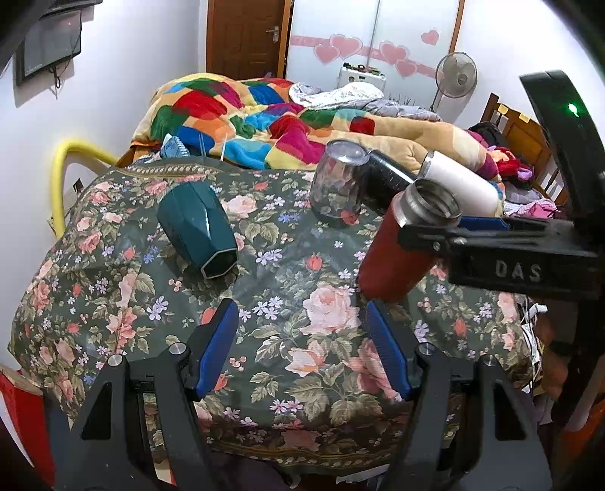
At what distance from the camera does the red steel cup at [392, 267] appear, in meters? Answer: 0.181 meters.
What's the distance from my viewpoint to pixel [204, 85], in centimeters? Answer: 62.5 centimeters.
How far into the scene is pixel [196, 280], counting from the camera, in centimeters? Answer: 22.9 centimeters.
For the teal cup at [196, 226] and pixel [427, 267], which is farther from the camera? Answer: The teal cup at [196, 226].
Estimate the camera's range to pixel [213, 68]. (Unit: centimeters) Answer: 199.5 centimeters.
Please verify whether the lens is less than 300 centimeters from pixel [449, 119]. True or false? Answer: True.
